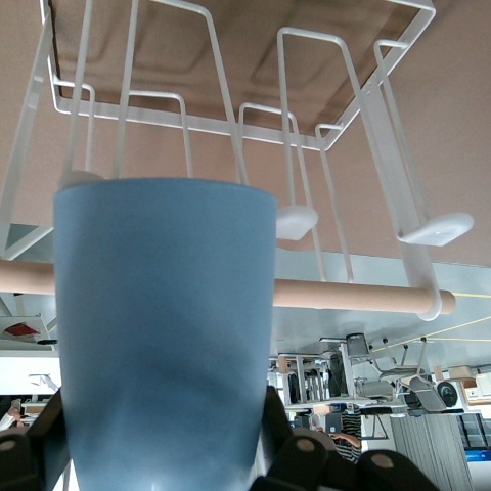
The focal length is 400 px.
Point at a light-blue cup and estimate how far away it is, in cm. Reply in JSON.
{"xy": [164, 261], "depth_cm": 9.3}
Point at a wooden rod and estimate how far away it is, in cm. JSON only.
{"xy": [18, 276], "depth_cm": 16.9}
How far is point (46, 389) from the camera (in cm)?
216.6
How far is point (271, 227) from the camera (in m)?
0.111
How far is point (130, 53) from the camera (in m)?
0.201
